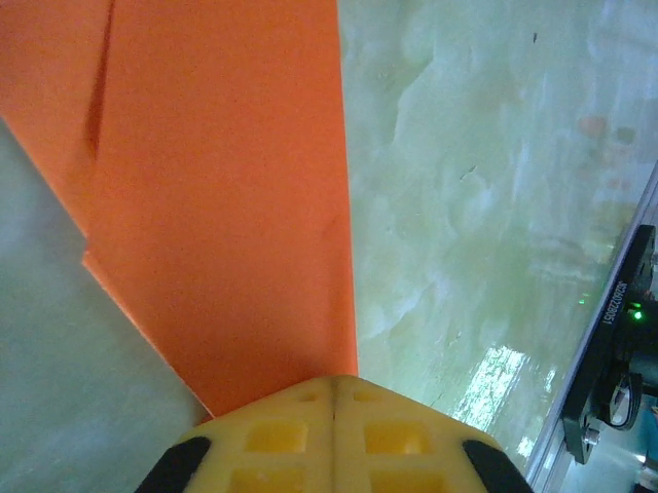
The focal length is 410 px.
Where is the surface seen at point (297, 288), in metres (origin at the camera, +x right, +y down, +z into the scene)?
(-0.006, 0.008, 0.079)

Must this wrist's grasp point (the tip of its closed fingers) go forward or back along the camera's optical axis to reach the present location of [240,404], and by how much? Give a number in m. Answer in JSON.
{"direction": "back", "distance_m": 0.021}

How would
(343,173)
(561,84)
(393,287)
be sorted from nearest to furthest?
(343,173) < (393,287) < (561,84)

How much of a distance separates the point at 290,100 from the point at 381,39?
3.4 centimetres

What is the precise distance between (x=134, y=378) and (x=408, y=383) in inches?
3.24

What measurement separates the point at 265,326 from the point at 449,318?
78mm

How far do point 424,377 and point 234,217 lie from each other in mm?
89

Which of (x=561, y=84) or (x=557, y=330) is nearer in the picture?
(x=561, y=84)

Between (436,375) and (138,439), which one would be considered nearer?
(138,439)

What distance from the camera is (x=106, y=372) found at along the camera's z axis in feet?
0.199

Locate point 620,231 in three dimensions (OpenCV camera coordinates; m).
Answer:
(0.218, -0.011, 0.299)

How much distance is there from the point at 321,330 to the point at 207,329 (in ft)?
0.086

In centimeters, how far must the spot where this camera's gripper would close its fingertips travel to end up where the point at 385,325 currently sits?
2.1

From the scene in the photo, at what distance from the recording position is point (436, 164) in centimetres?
11.4

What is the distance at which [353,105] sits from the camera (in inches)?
3.47

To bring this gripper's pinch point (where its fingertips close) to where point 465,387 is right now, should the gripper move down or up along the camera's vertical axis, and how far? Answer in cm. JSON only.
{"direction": "down", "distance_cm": 2.3}

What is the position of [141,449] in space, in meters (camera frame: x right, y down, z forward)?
(-0.031, 0.034, 0.066)

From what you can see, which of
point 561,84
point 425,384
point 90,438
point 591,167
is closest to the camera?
point 90,438

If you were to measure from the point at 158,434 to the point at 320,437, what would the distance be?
2.8 centimetres

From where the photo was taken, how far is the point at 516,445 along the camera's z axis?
7.99 inches

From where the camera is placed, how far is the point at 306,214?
0.255 ft

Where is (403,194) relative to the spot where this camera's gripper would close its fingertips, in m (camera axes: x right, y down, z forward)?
(0.018, -0.043, 0.010)

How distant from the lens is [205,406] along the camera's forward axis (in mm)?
71

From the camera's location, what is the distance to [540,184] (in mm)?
172

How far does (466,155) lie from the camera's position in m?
0.125

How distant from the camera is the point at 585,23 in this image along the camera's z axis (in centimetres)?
18.1
